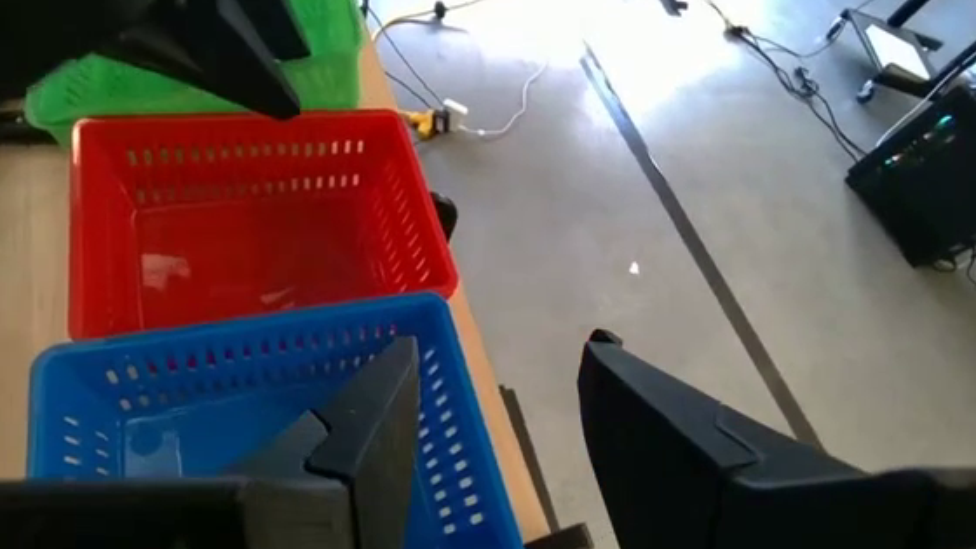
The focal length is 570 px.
If the camera pans steadily, which direction, left or right, keeps the blue basket at pixel (157, 403) in view the longest?
Answer:
Left
A hand reaching in from which edge of the photo is less likely to knock the blue basket at pixel (157, 403), left or right?
Answer:
Right
